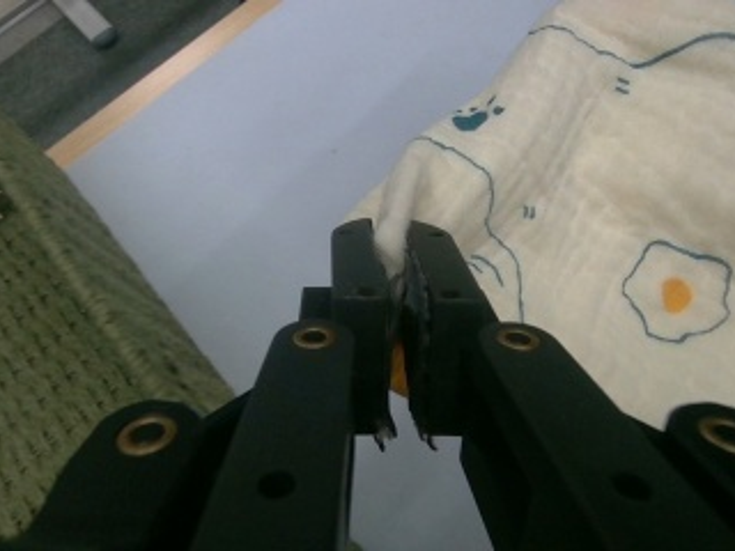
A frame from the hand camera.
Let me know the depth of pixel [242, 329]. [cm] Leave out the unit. 28.7
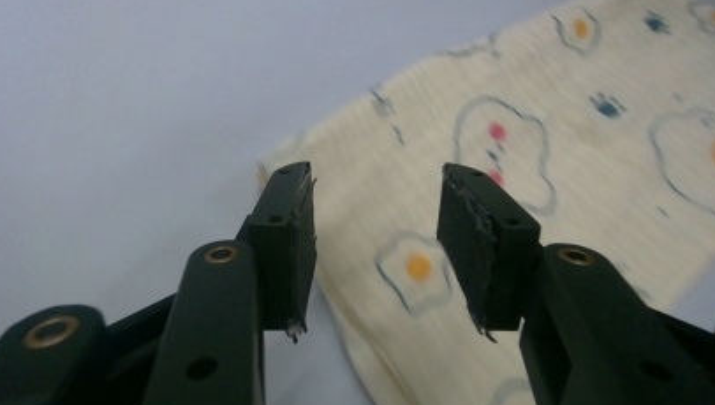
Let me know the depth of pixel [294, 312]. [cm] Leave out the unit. 8.2
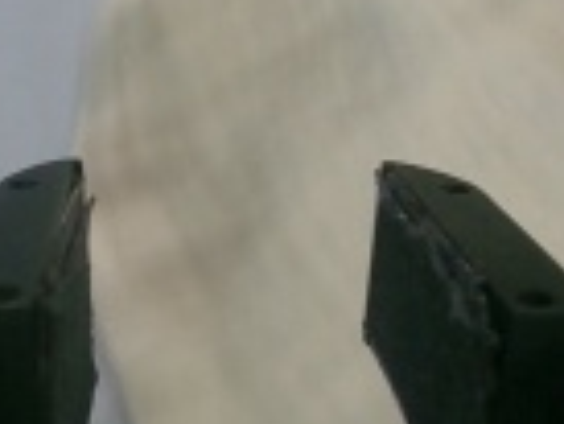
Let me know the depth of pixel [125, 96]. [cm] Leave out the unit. 17.6
